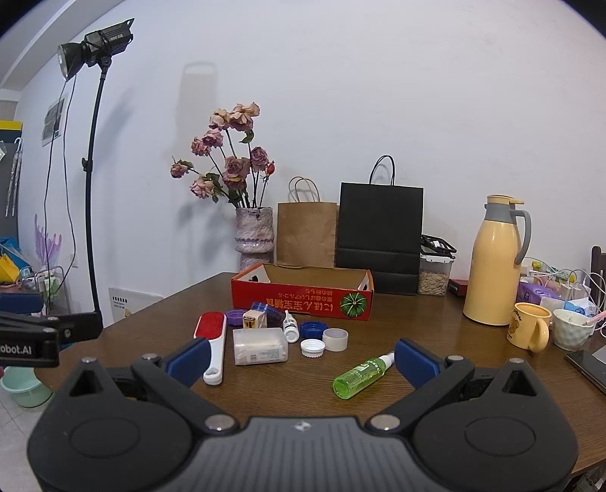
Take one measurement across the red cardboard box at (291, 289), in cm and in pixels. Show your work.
Physical size: about 32.0 cm
Endpoints: (231, 286), (372, 295)
Size in the image = sqrt((372 - 231)^2 + (295 - 286)^2) = 141 px
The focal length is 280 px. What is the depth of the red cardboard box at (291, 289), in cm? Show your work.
Depth = focal length * physical size / size in the image = 280 * 32.0 / 141 = 63.5 cm
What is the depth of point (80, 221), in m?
1.210
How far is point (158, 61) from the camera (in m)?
0.924
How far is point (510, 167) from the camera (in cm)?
73.8
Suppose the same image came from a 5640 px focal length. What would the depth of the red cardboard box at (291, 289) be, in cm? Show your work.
Depth = focal length * physical size / size in the image = 5640 * 32.0 / 141 = 1280.0 cm
